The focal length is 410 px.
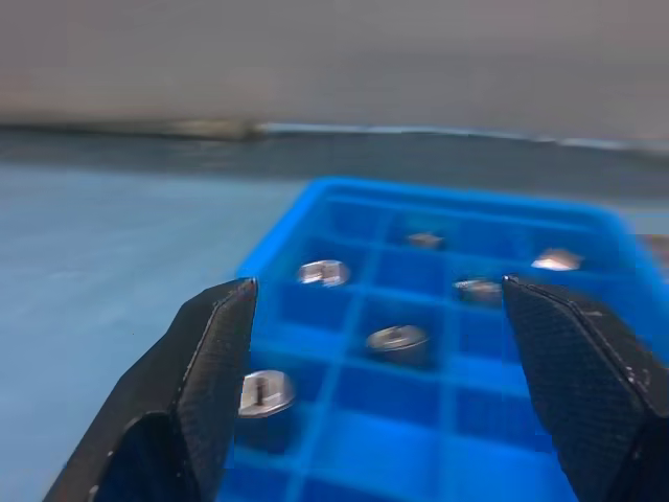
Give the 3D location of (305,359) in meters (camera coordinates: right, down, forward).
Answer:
(-0.013, 0.050, 0.193)

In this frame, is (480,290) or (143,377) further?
(480,290)

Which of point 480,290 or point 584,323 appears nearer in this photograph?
point 584,323

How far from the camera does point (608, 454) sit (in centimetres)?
6.4

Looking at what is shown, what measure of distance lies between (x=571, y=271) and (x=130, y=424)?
0.933 ft

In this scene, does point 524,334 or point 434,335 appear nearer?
point 524,334

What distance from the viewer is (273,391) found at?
0.182 meters

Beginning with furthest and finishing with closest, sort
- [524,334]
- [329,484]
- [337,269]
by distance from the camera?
[337,269] > [329,484] > [524,334]

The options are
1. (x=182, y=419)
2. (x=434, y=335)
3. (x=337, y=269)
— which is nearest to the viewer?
(x=182, y=419)

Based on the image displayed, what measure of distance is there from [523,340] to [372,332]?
14.6cm

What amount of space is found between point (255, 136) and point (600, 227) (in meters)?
0.488

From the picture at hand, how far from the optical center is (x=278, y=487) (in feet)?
0.482

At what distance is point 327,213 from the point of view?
1.044 ft

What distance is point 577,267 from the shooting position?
0.283 metres

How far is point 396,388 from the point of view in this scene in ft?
0.620

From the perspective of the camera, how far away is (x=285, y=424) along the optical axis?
0.177m

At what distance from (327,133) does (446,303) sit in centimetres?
46.1

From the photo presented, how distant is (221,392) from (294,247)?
194 mm

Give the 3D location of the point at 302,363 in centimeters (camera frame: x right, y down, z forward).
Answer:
(-1.4, 5.2, 19.3)

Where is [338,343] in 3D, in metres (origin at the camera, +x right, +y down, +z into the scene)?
(0.003, 0.050, 0.230)

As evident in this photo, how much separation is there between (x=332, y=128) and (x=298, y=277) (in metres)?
0.403

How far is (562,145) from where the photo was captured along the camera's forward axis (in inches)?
23.74

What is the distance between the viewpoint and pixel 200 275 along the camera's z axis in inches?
12.30
